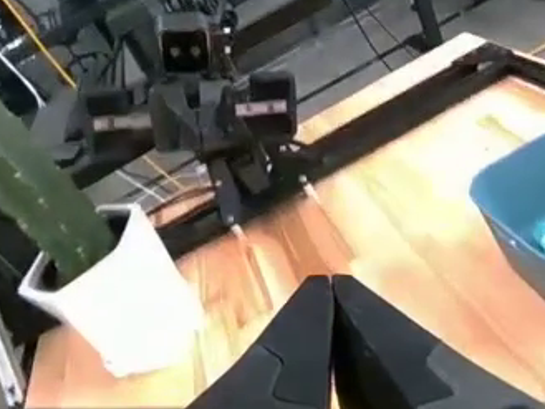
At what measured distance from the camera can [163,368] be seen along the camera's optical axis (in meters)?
0.565

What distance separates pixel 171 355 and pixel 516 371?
338 mm

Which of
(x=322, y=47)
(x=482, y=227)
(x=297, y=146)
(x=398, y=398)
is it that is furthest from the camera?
(x=322, y=47)

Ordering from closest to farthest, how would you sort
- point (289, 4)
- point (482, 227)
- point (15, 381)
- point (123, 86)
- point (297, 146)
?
point (123, 86), point (482, 227), point (15, 381), point (297, 146), point (289, 4)

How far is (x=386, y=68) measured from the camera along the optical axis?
2.895 meters

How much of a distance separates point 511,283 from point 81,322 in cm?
39.4

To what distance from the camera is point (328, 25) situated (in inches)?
142.54

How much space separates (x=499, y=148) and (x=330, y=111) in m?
0.311

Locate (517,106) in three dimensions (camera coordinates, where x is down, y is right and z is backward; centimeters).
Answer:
(-11.8, 29.6, -64.0)

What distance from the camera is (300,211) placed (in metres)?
0.678

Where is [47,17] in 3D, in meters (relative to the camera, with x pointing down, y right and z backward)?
(-1.191, -1.431, -3.420)

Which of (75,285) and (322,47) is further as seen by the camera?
(322,47)

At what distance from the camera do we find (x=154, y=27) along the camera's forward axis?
489 millimetres

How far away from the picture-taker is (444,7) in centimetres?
325.9

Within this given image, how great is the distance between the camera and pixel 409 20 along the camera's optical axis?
10.648 ft

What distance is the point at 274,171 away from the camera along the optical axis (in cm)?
71.7

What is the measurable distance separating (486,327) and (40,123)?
118.5 centimetres

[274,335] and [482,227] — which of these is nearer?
[274,335]

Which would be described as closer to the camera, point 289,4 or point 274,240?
point 274,240

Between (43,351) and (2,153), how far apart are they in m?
0.316

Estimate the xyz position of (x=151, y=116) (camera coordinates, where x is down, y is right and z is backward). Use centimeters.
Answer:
(-7.8, -10.6, -47.6)

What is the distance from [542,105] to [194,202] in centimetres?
48.1

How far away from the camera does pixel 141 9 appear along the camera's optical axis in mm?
511
